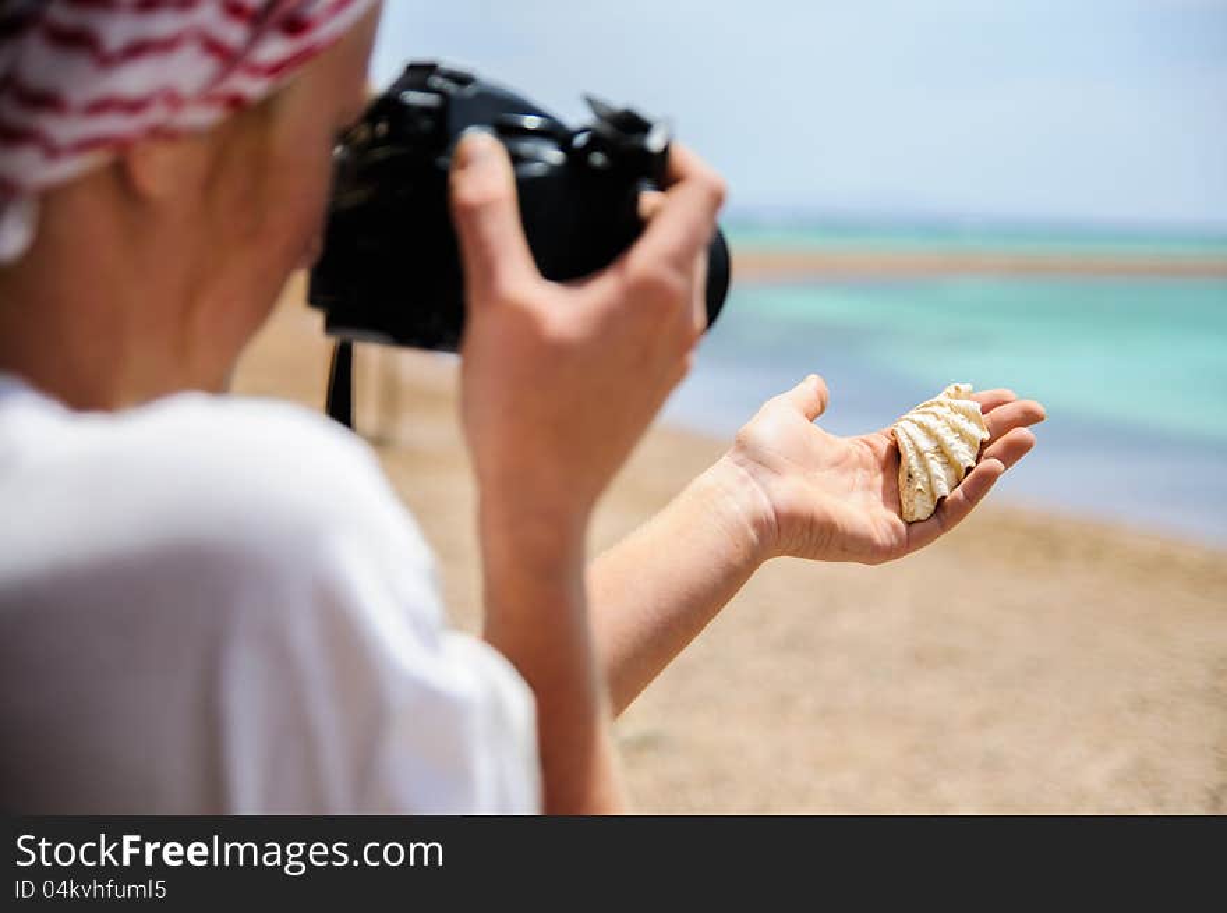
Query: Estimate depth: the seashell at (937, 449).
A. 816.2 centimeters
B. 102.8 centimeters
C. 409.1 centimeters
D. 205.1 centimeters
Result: B
